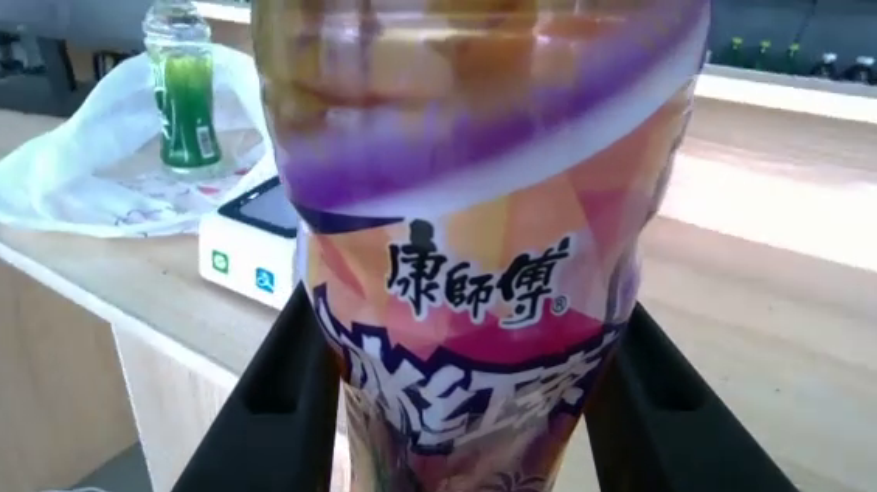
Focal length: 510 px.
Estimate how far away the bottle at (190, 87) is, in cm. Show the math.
True size: about 6.0 cm
Edge pixels: (155, 91), (212, 86)
Apparent size = sqrt((212 - 155)^2 + (91 - 86)^2) = 57 px
Depth = focal length * true size / apparent size = 510 * 6.0 / 57 = 53.7 cm
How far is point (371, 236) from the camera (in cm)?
6.9
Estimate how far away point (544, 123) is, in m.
0.06
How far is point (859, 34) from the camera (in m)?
1.51
